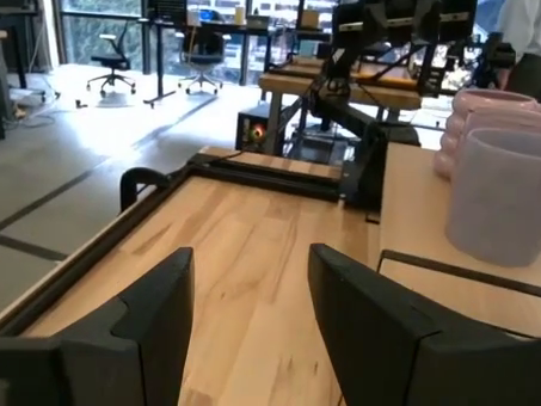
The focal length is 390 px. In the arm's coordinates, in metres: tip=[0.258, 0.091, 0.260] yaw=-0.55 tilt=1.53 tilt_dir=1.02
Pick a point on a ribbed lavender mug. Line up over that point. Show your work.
Ribbed lavender mug: pixel (522, 179)
Going straight down, the gripper lands: below the picture
Error right in the picture ≈ 0.225 m
Error up in the picture ≈ 0.179 m
Picture right, in the arm's axes = (cos(yaw), sin(yaw)) = (cos(-0.55), sin(-0.55)) = (0.853, -0.523)
Picture up, in the arm's axes = (-sin(yaw), cos(yaw)) = (0.523, 0.853)
Move = error right × picture right + error up × picture up = 0.225 × (0.853, -0.523) + 0.179 × (0.523, 0.853) = (0.286, 0.035) m
New position = tip + move = (0.258, 0.091) + (0.286, 0.035) = (0.544, 0.126) m
Distance to move = √(0.286² + 0.035²) = 0.288 m
Already lined up (within 0.02 m)? 0.288 ≥ 0.02, so no
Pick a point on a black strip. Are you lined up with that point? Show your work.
Black strip: pixel (413, 260)
Going straight down, the gripper lands: below the picture
Error right in the picture ≈ 0.170 m
Error up in the picture ≈ 0.195 m
Picture right, in the arm's axes = (cos(yaw), sin(yaw)) = (cos(-0.55), sin(-0.55)) = (0.853, -0.523)
Picture up, in the arm's axes = (-sin(yaw), cos(yaw)) = (0.523, 0.853)
Move = error right × picture right + error up × picture up = 0.170 × (0.853, -0.523) + 0.195 × (0.523, 0.853) = (0.247, 0.077) m
New position = tip + move = (0.258, 0.091) + (0.247, 0.077) = (0.505, 0.168) m
Distance to move = √(0.247² + 0.077²) = 0.259 m
Lined up (within 0.02 m)? 0.259 ≥ 0.02, so no
